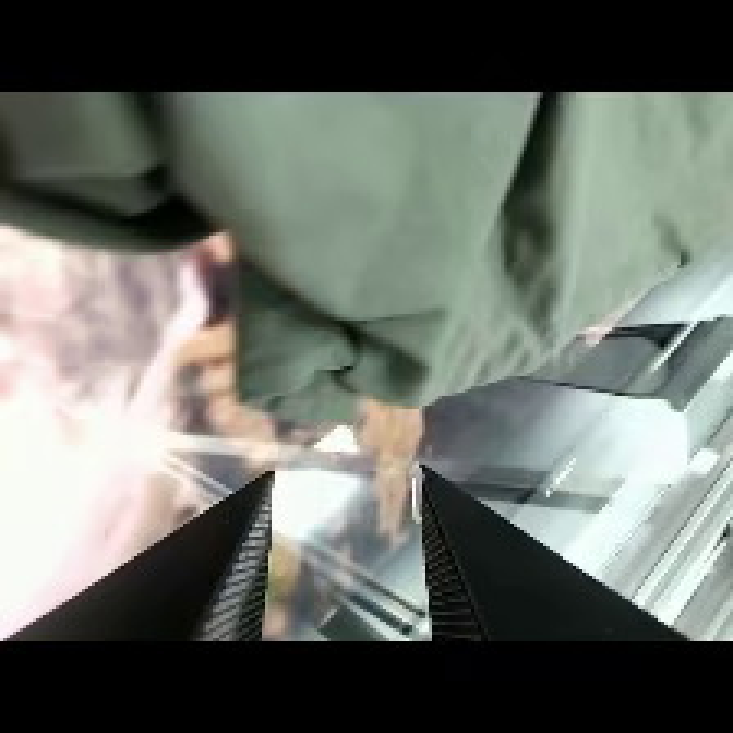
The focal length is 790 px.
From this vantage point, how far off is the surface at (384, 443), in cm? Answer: Around 31.0cm
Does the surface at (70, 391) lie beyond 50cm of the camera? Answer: Nope
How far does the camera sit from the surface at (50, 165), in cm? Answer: Around 15.0cm
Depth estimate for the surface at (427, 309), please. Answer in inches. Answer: Around 8.8in
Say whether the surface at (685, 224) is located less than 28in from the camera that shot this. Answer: Yep
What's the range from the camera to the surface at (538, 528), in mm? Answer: Around 397mm
